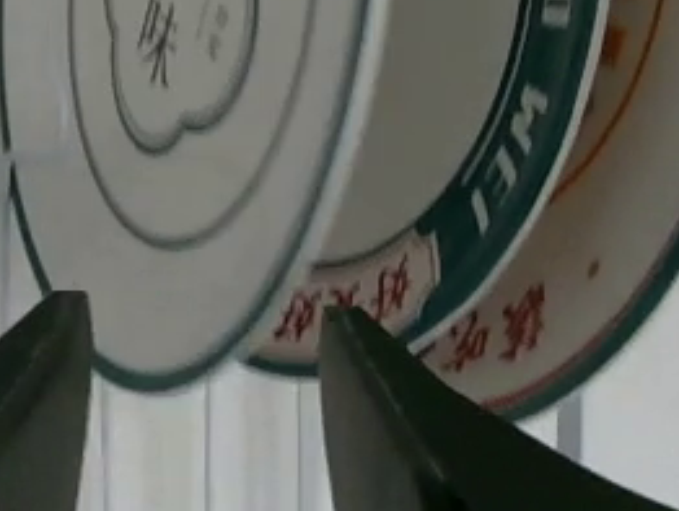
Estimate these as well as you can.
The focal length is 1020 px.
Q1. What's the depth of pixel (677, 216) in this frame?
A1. 16.4 centimeters.

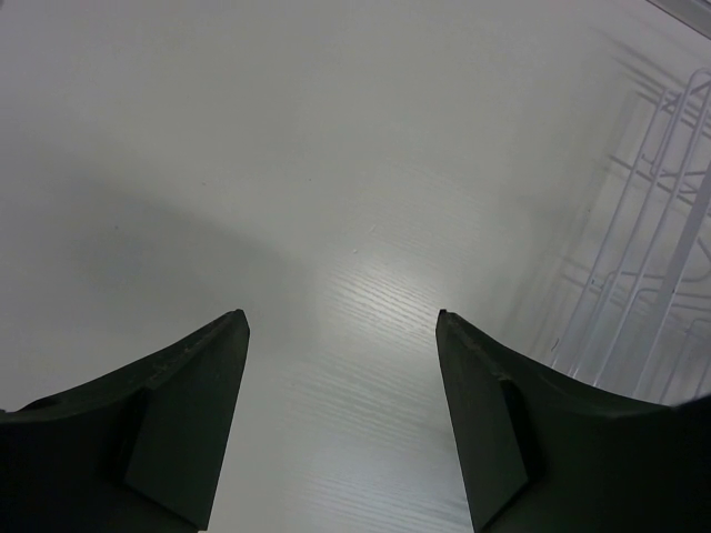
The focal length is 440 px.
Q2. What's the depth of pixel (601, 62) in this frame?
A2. 35.8 centimeters.

